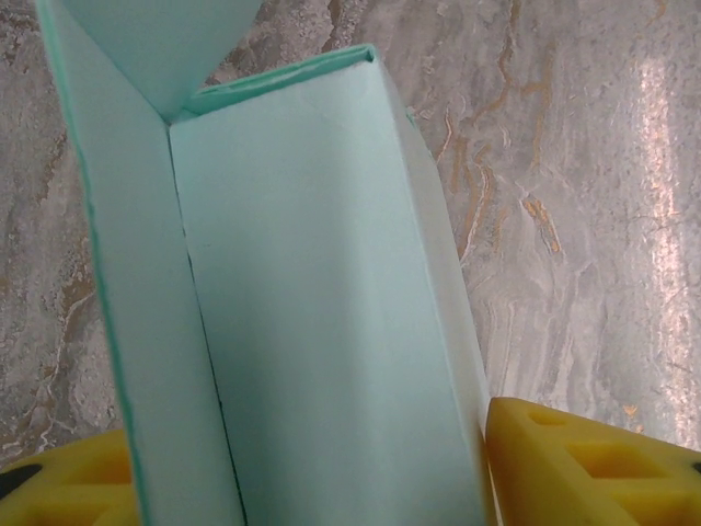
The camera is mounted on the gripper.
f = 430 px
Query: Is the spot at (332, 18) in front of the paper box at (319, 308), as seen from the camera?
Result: nope
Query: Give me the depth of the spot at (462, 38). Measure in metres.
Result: 0.170 m
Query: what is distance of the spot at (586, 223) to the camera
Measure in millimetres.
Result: 162 mm
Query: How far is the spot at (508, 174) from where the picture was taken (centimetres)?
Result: 16.7 cm
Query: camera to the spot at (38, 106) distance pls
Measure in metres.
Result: 0.205 m
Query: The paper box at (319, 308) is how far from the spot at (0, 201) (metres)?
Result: 0.222 m
